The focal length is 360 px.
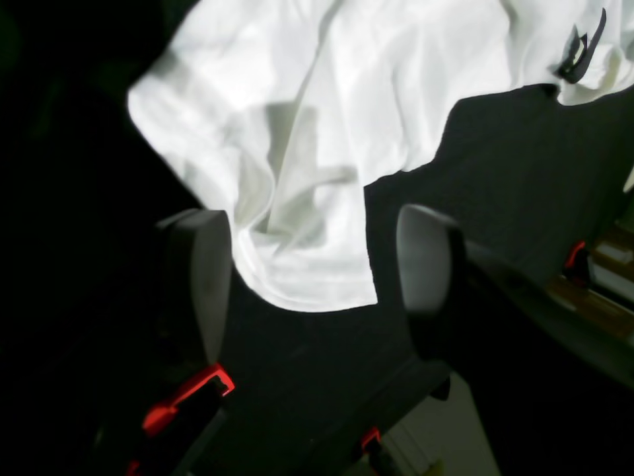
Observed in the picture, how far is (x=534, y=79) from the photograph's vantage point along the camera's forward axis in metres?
0.256

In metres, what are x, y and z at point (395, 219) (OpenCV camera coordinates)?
(0.060, -0.014, 0.278)

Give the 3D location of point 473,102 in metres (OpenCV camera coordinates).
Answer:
(0.110, -0.096, 0.257)

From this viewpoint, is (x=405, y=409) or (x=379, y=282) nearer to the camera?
(x=379, y=282)

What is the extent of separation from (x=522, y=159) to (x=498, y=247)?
0.386 feet

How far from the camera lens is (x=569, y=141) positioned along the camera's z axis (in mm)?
395

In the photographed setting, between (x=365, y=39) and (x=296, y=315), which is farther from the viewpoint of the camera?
(x=296, y=315)

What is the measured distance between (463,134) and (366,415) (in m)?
0.340

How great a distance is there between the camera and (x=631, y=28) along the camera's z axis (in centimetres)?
29.1

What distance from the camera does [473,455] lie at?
150.4cm

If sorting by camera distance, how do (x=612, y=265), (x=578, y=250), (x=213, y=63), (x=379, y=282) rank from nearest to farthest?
(x=213, y=63) < (x=379, y=282) < (x=578, y=250) < (x=612, y=265)

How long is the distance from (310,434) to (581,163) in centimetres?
45.4

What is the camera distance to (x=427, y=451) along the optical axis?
152.1 centimetres

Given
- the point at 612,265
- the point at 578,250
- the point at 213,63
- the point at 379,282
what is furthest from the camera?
the point at 612,265

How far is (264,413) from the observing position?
0.987 ft

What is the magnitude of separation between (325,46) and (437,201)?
0.181m

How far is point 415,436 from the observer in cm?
160.1

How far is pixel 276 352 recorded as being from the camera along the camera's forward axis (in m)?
0.269

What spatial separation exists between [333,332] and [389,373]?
0.152m

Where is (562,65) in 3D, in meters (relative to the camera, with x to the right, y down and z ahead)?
(0.174, -0.122, 0.259)

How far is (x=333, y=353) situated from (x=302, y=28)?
10.09 inches

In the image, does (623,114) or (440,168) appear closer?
(440,168)

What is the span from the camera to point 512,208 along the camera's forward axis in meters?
0.394
